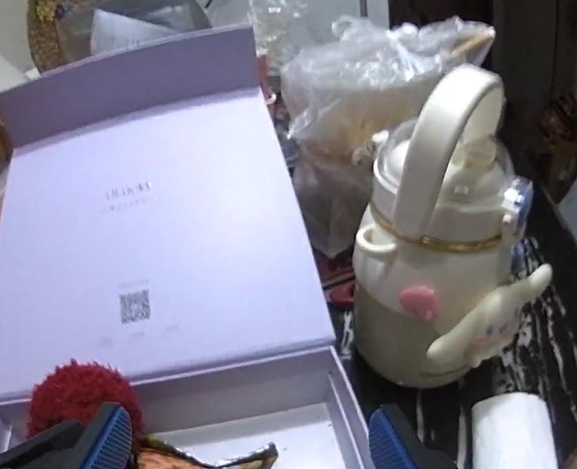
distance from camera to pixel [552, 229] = 0.41 m.
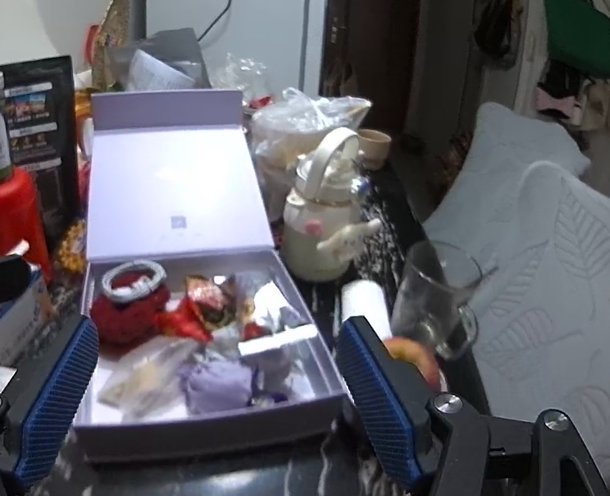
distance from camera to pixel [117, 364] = 0.36 m.
